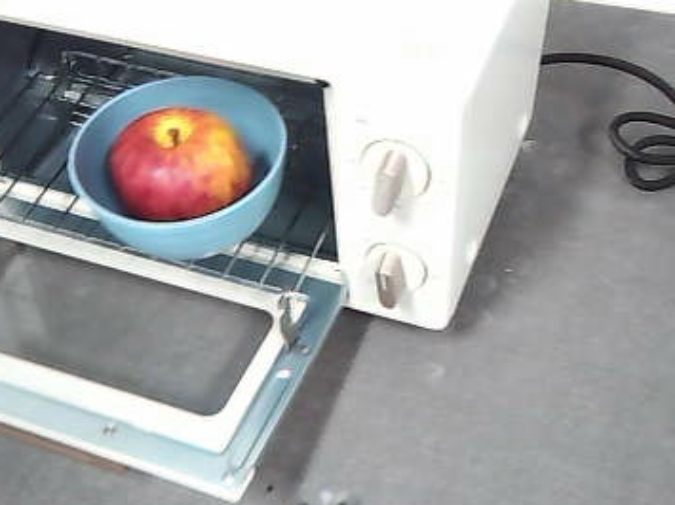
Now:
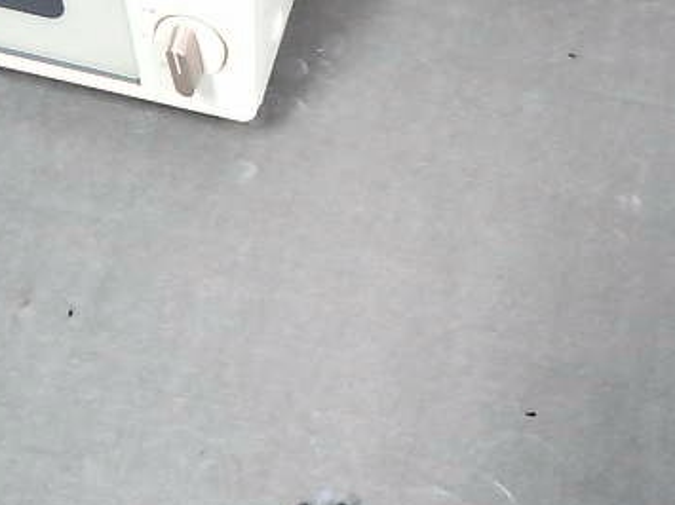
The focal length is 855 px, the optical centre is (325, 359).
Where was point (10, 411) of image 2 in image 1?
out of view
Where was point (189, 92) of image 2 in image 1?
[391, 304]
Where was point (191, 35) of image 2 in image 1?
[397, 259]
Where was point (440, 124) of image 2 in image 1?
[620, 339]
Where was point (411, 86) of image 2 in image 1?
[593, 304]
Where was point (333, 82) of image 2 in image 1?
[519, 297]
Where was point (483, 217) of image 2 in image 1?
[663, 429]
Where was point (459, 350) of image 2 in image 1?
out of view
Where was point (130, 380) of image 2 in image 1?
out of view
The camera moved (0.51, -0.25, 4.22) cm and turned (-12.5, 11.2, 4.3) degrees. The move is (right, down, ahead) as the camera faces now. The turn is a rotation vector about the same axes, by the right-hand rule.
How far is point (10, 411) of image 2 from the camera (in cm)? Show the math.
In image 1: out of view, so can't triangulate
Estimated depth ≈ 42.9 cm
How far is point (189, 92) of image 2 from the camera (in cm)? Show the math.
In image 1: (391, 304)
Lens distortion: small
With the camera's turn undone = (391, 304) rotated by (12.5, -11.2, -4.3) degrees = (210, 111)
Disparity in x = 210 − 189 = 21 px
Pixels from centre = 210 − 325 = -115 px
Depth = (focal length × move right − pixels from centre × move ahead) ÷ disparity = (855 × 0.51 − (-115) × 4.22) ÷ 21 = (436.05 − (-485.3)) ÷ 21 = 921.35 ÷ 21 = 43.9 cm
